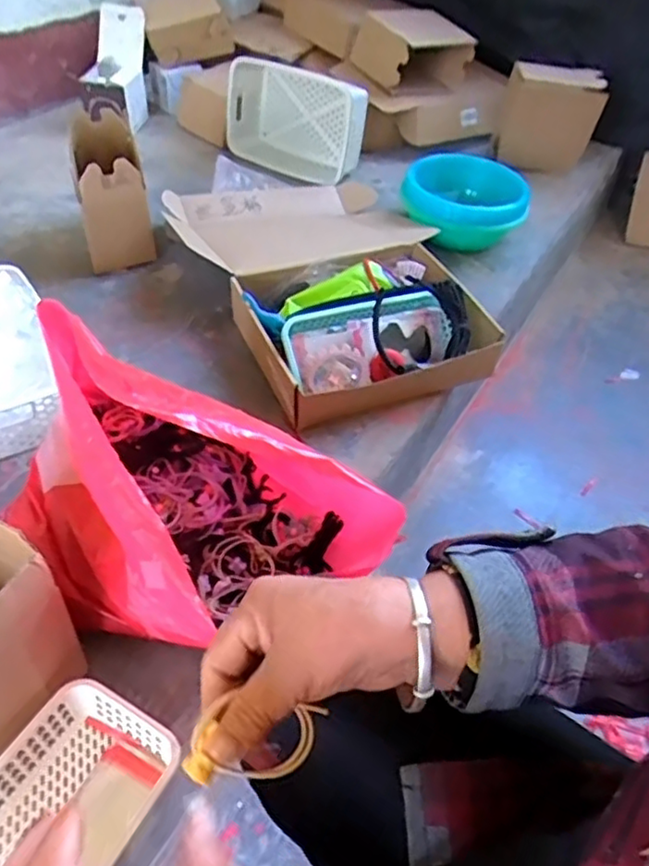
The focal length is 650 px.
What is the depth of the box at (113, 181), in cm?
111.2
